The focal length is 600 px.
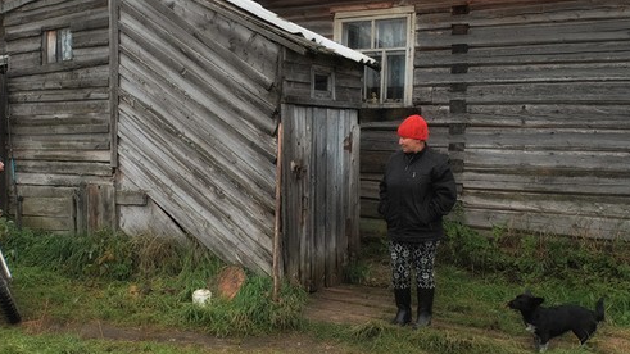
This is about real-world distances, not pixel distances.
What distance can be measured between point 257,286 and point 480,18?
464 cm

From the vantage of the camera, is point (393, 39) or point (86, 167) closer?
point (86, 167)

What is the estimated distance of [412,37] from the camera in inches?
326

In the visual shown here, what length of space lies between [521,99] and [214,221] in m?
4.13

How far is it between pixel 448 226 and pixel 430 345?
127 inches

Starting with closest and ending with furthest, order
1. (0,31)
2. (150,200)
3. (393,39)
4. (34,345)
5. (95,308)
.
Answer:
(34,345) → (95,308) → (150,200) → (393,39) → (0,31)

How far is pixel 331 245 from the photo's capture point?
6.72 metres

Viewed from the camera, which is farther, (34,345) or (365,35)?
(365,35)

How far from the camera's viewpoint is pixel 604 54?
7310 mm

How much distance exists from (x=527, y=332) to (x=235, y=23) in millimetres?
3907

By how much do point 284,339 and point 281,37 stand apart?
274cm

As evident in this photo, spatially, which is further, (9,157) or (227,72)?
(9,157)

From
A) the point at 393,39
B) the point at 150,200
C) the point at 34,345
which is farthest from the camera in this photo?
the point at 393,39

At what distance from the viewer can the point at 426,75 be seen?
823 cm

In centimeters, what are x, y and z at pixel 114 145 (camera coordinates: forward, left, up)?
(692, 240, 38)

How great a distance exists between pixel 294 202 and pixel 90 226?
283 centimetres

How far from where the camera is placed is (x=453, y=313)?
5880mm

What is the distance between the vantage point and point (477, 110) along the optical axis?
7.92 m

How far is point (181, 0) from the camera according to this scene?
6.32 m

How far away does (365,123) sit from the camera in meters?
8.41

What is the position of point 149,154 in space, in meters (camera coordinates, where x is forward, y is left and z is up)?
(6.67, 1.90, 0.26)

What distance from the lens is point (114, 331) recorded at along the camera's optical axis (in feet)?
16.4

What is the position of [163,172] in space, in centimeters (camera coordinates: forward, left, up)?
(655, 171, 5)
